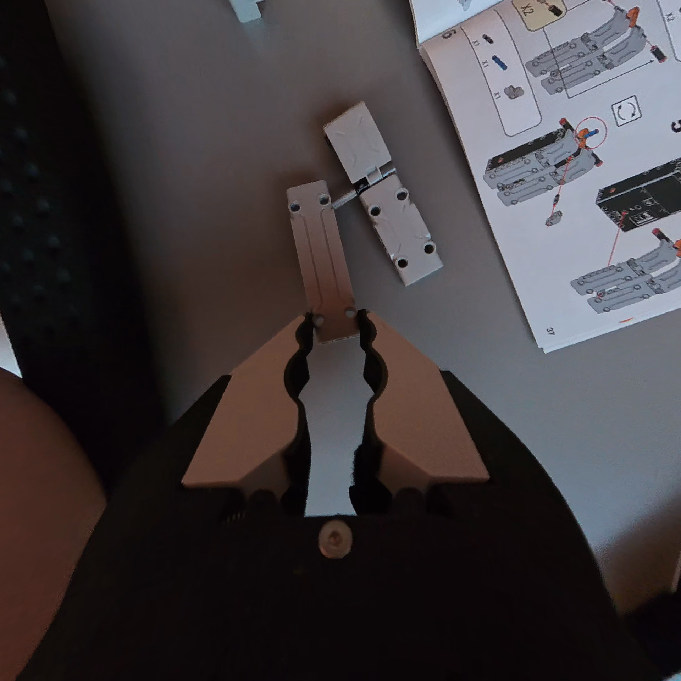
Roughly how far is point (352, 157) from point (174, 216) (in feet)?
0.402

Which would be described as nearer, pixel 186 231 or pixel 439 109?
pixel 439 109

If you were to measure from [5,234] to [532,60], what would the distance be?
0.322m

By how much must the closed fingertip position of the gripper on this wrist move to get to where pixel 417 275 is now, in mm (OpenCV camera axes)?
(44, -23, 5)

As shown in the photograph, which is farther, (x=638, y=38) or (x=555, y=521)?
(x=638, y=38)

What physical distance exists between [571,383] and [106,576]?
19.0 centimetres

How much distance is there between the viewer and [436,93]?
162 millimetres

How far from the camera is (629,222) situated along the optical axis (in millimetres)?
144

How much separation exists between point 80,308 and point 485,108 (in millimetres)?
259

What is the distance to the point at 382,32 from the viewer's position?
0.167 meters

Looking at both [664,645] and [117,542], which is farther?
[664,645]

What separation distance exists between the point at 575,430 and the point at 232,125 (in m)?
0.268

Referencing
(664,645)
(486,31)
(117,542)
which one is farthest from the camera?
(486,31)

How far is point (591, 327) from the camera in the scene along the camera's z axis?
0.484 feet

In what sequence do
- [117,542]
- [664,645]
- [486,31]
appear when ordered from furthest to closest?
[486,31]
[664,645]
[117,542]

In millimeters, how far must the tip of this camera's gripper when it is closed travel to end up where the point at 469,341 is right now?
74

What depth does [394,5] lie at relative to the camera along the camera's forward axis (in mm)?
166

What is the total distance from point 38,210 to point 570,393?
0.326 m

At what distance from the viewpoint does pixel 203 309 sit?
18.5cm

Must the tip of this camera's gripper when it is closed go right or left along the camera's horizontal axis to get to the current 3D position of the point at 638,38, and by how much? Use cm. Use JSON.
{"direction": "right", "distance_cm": 14.8}

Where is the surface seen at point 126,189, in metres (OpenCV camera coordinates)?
(-0.146, -0.103, 0.195)

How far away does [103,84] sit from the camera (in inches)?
7.83

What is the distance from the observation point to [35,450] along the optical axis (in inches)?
6.16

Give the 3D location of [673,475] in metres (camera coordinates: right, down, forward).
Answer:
(0.165, 0.067, 0.141)

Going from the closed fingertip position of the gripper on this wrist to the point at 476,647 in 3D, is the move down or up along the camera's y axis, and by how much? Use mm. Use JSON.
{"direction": "down", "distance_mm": 55}

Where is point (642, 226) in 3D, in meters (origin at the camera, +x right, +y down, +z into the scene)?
(0.151, -0.057, 0.143)

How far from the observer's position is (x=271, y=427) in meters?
0.076
